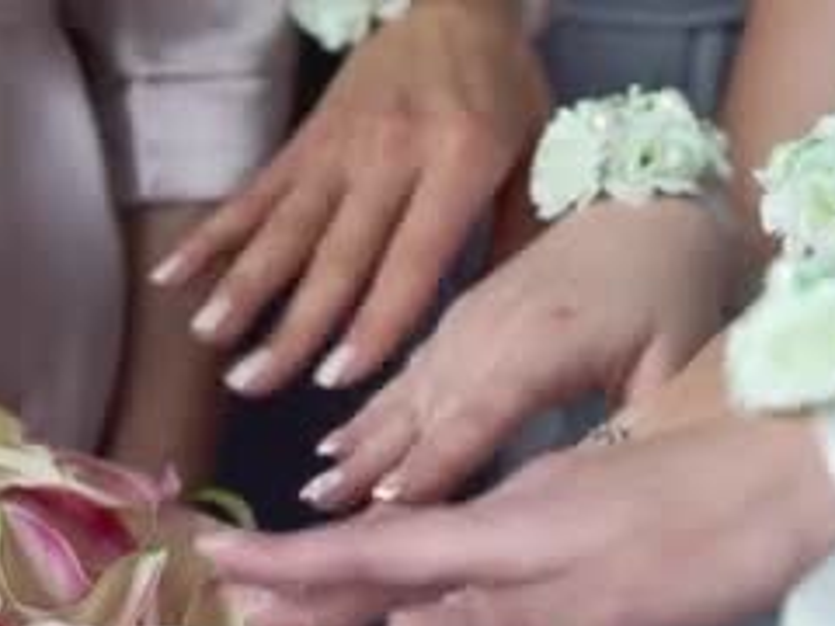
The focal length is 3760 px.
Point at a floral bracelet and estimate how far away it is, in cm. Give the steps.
Pixel: (624, 151)
Opposite edges: (534, 168), (725, 137)
Span in the image = √((725 − 534)² + (168 − 137)²) = 193 px
Physical span ≈ 6.8 cm
Depth = focal length × physical span ÷ span in the image = 3760 × 6.8 ÷ 193 = 132.5 cm
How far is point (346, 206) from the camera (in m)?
1.36
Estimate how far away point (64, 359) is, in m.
1.41
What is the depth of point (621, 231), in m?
1.30
